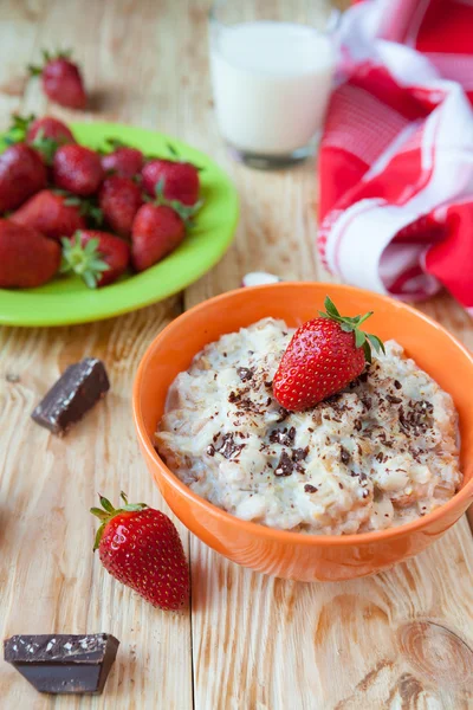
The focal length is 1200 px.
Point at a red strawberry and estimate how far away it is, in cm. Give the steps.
Pixel: (323, 359)
Edge pixels: (278, 401), (371, 311)
Apparent size = √((371 - 278)² + (401 - 311)²) = 129 px
Physical size ≈ 4.6 cm
Distance = focal length · physical size / apparent size = 1200 · 4.6 / 129 = 42.8 cm
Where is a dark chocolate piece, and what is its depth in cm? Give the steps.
Pixel: (72, 395)
Edge pixels: (44, 426), (103, 363)
Apparent size = √((103 - 44)² + (426 - 363)²) = 86 px
Physical size ≈ 3.6 cm
Distance = focal length · physical size / apparent size = 1200 · 3.6 / 86 = 50.2 cm
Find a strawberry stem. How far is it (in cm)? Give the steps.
Pixel: (354, 329)
Edge pixels: (324, 302), (384, 352)
Apparent size = √((384 - 324)² + (352 - 302)²) = 78 px
Physical size ≈ 2.8 cm
Distance = focal length · physical size / apparent size = 1200 · 2.8 / 78 = 43.1 cm
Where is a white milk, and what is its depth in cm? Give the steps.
Pixel: (271, 84)
Edge pixels: (269, 154), (272, 21)
Apparent size = √((272 - 269)² + (154 - 21)²) = 133 px
Physical size ≈ 7.3 cm
Distance = focal length · physical size / apparent size = 1200 · 7.3 / 133 = 65.9 cm
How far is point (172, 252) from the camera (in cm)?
58.6
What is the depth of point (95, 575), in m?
0.448
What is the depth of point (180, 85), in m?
0.752
